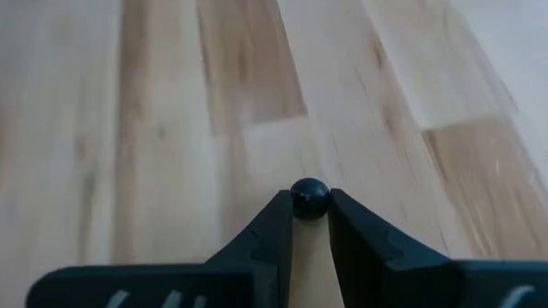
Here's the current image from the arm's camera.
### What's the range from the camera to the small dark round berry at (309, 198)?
I'd say 106 mm.

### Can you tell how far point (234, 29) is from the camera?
Approximately 160 mm.

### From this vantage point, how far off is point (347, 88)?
138 mm or so.

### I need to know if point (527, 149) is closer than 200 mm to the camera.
Yes

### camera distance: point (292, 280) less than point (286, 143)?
Yes

